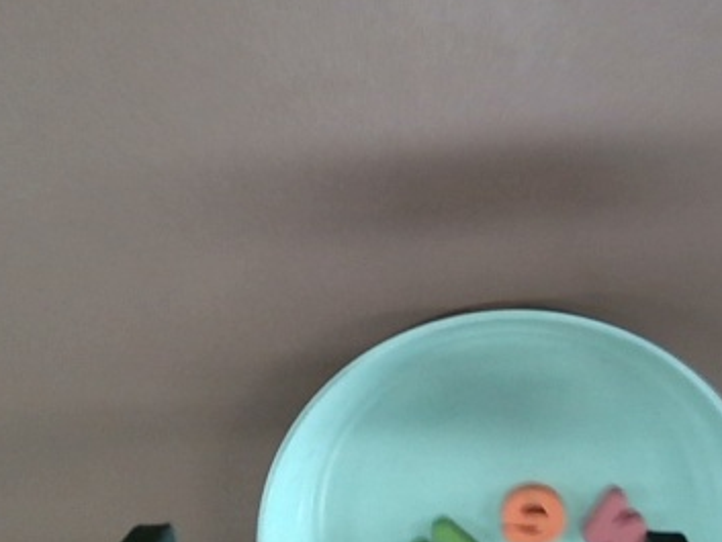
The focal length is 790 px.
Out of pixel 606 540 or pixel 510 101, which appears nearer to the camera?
pixel 510 101

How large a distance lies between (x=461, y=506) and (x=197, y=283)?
139mm

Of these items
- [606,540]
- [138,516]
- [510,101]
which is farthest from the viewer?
[138,516]

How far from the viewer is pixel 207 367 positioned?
33.3cm

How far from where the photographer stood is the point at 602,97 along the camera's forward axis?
28.3 centimetres

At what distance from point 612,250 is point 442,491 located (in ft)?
0.392

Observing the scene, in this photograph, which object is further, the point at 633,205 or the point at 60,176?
the point at 60,176

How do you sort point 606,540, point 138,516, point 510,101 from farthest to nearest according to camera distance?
1. point 138,516
2. point 606,540
3. point 510,101

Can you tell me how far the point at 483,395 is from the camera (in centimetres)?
31.0

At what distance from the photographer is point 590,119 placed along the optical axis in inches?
11.24

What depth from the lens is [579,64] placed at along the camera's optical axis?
28.2 centimetres

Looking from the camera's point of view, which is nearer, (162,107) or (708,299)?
(708,299)

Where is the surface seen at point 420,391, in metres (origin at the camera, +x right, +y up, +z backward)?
(0.024, -0.048, -0.313)

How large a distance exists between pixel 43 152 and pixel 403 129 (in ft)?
0.462

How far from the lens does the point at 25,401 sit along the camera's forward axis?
0.350 metres

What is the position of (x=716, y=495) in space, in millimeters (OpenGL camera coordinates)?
(140, -89, -296)

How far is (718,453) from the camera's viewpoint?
0.288 m

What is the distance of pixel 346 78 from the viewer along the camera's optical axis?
0.298 metres

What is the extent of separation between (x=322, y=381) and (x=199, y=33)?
0.466 ft

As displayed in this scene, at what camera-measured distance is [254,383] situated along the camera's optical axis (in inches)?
13.02

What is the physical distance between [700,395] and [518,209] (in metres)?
0.096

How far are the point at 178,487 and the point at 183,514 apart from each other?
0.012m

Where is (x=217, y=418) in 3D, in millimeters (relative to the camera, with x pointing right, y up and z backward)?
(-58, -60, -337)
